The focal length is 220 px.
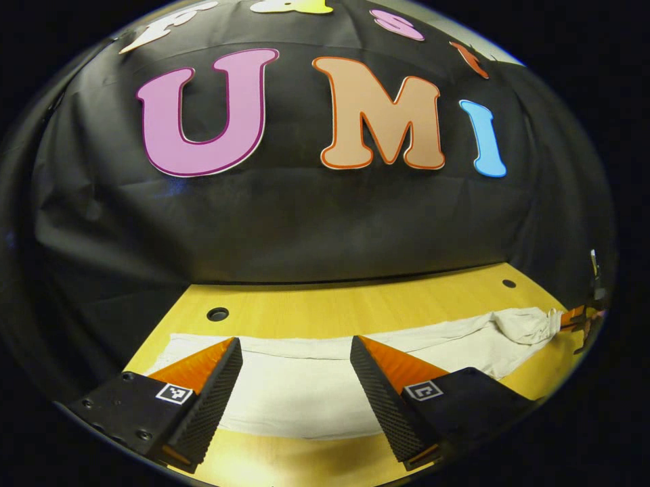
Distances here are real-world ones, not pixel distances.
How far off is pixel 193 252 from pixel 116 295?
0.30 m

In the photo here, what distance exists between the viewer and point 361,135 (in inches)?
15.10

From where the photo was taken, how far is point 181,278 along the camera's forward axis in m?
0.47

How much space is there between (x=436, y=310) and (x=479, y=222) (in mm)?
341

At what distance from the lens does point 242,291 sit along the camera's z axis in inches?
20.51

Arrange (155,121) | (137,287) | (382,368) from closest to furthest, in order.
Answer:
1. (382,368)
2. (155,121)
3. (137,287)

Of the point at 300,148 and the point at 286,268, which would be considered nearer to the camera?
the point at 300,148

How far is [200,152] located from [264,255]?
0.29 meters

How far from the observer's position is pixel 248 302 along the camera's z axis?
1.580 feet

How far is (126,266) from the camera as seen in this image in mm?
387

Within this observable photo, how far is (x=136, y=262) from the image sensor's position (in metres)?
0.40

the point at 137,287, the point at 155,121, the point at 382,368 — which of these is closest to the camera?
the point at 382,368

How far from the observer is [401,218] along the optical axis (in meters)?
0.49

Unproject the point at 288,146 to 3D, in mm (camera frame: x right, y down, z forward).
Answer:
(-63, -210, 369)

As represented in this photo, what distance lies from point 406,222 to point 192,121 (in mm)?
533

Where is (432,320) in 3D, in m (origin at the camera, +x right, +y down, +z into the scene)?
(0.251, 0.194, 0.420)

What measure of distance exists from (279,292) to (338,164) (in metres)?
0.37

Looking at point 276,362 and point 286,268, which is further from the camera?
point 286,268

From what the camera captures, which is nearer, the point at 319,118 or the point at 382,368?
the point at 382,368

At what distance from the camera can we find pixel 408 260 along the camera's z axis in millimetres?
544

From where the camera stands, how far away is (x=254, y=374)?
11.12 inches

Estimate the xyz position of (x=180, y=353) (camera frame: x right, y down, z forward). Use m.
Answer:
(-0.266, 0.241, 0.293)

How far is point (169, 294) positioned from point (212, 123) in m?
0.51
